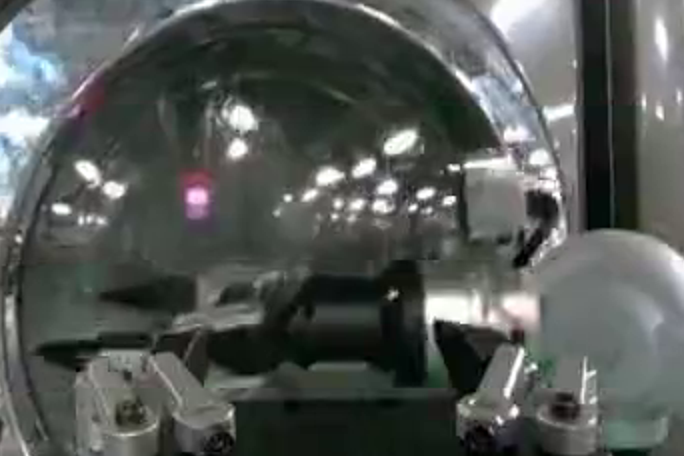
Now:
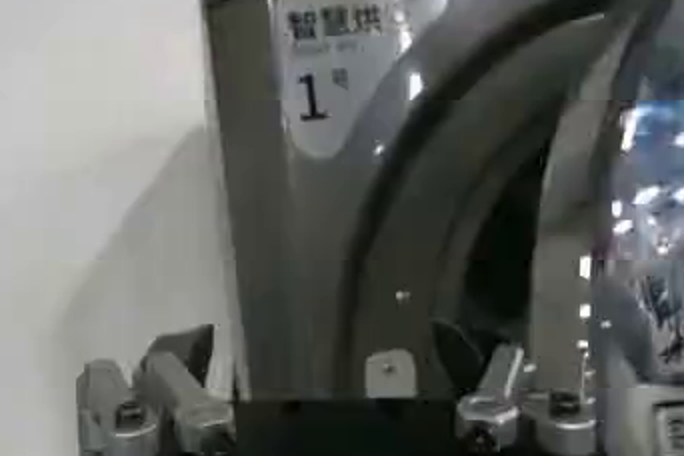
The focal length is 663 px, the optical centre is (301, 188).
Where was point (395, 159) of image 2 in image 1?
out of view
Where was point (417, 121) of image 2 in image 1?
out of view
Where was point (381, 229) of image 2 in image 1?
out of view
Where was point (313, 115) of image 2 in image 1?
out of view
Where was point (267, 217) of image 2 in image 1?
out of view
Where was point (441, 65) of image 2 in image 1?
out of view
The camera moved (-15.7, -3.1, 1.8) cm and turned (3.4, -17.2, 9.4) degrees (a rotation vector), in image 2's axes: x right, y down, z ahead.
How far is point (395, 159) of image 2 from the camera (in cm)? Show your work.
Match in image 1: out of view, so can't triangulate
Estimated depth ≈ 45.5 cm
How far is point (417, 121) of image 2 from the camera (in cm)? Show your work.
Match in image 1: out of view, so can't triangulate
Estimated depth ≈ 45.8 cm
